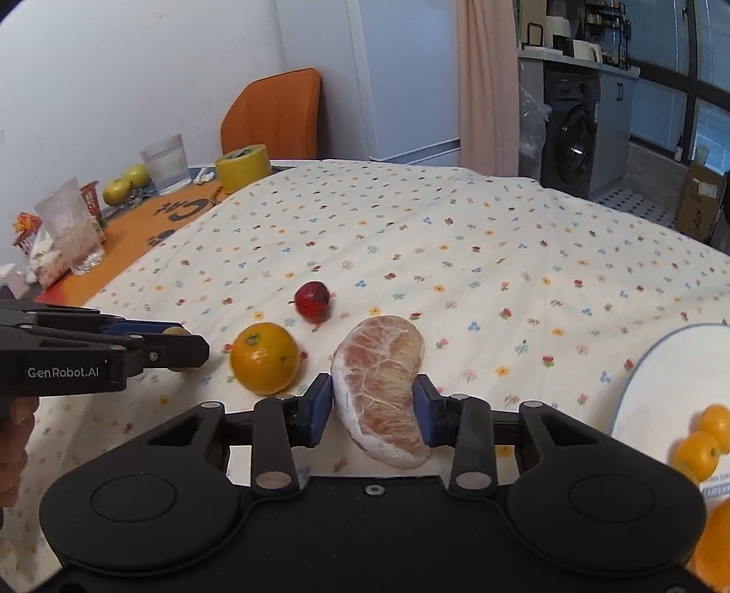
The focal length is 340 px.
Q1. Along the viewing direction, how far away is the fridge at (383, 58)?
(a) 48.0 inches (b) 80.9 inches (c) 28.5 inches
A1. c

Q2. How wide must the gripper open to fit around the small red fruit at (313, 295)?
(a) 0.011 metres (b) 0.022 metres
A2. b

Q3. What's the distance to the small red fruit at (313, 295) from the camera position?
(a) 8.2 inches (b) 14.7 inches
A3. a

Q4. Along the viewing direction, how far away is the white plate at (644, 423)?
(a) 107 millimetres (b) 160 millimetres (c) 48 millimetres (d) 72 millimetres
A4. a

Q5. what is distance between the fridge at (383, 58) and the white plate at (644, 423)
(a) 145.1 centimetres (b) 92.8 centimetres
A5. b

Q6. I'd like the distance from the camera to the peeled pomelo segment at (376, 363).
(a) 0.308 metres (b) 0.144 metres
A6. b

